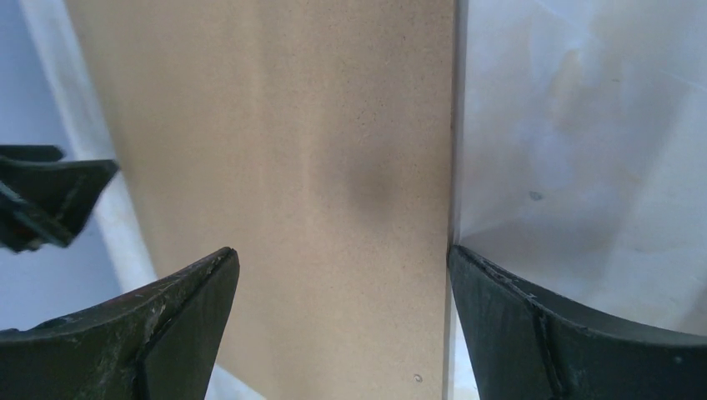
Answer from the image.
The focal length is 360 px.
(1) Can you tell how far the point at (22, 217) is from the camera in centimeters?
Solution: About 24.8 cm.
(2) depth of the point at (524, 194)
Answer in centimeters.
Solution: About 12.1 cm.
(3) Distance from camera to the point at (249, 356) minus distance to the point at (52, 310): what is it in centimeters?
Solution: About -15.8 cm.
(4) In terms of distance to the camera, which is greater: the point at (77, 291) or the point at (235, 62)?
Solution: The point at (77, 291).
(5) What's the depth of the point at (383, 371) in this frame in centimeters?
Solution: About 20.1 cm.
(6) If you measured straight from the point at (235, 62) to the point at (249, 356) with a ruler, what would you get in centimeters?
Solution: About 23.6 cm.
